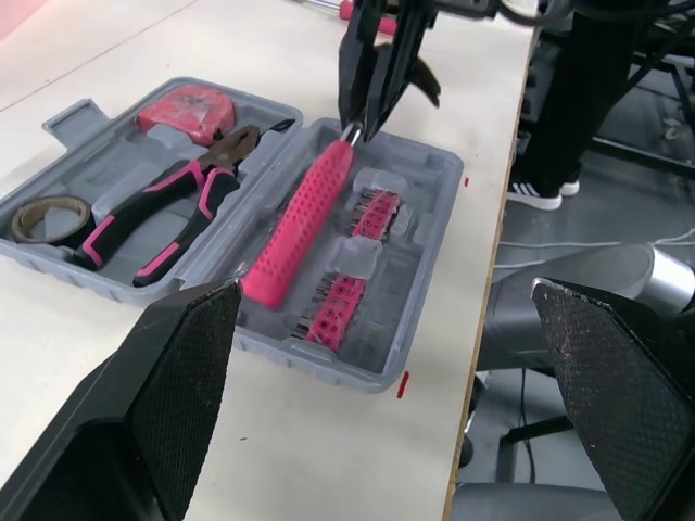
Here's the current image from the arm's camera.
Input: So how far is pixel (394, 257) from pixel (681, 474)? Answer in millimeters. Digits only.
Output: 204
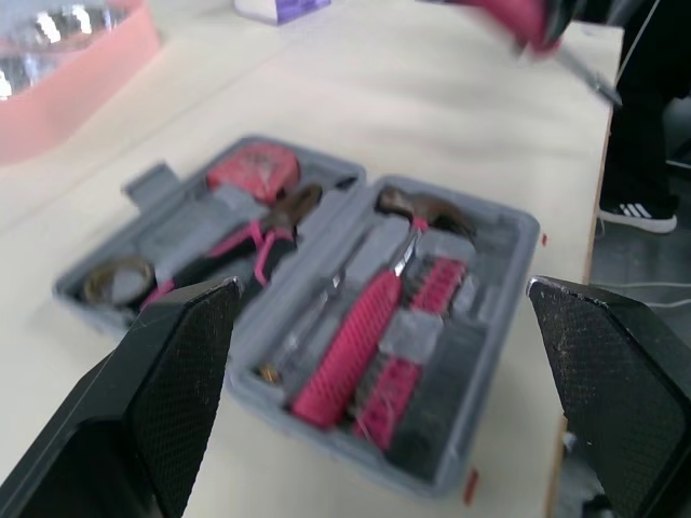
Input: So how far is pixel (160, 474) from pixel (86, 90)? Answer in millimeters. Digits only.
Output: 461
